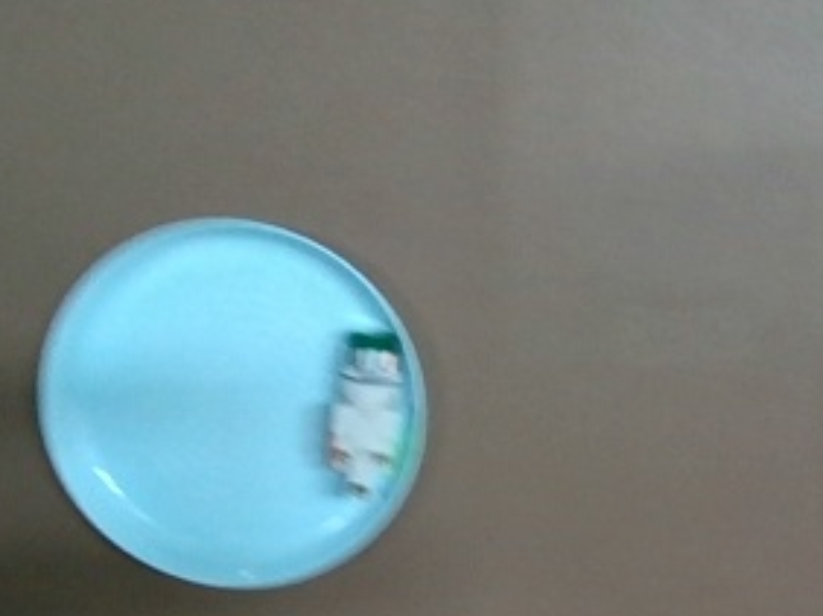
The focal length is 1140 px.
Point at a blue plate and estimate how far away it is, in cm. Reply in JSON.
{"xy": [185, 413], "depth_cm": 57.1}
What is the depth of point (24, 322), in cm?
55.9
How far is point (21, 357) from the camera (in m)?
0.562
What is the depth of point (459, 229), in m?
0.563
